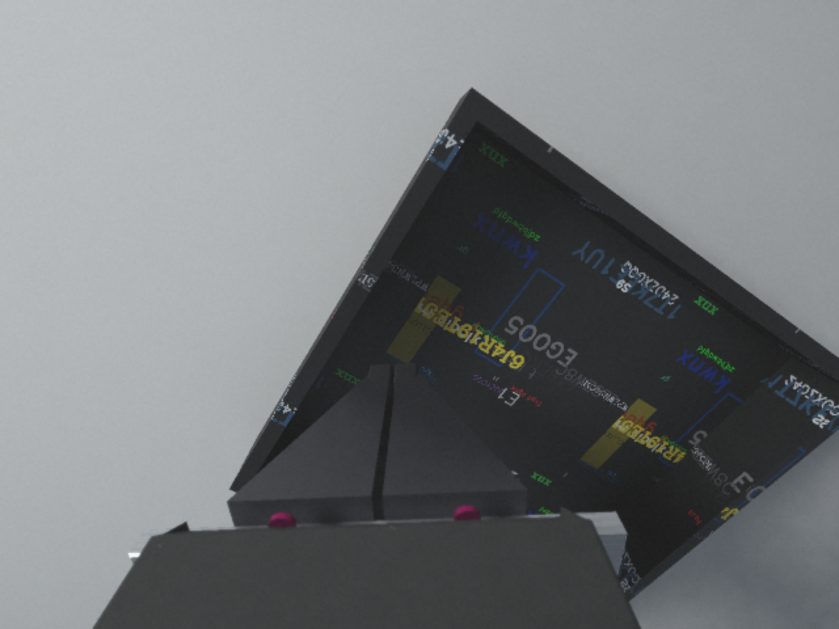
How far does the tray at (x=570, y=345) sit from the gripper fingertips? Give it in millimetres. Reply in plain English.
Right now, the tray at (x=570, y=345) is 80 mm from the gripper tips.
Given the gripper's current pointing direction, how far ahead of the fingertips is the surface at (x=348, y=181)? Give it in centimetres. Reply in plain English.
The remaining forward travel before the fingers are even with the surface at (x=348, y=181) is 3.7 cm.
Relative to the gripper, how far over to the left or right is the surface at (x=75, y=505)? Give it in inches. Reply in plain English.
Compared with the fingertips, the surface at (x=75, y=505) sits off to the side by 6.6 in to the left.
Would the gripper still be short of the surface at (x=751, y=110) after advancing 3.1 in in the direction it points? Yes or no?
no
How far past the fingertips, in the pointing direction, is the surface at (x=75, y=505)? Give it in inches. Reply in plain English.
Along where the gripper points, the separation between its tips and the surface at (x=75, y=505) is 1.3 in.
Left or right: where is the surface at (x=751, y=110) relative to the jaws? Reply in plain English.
The side of the gripper that the surface at (x=751, y=110) is on is the right.
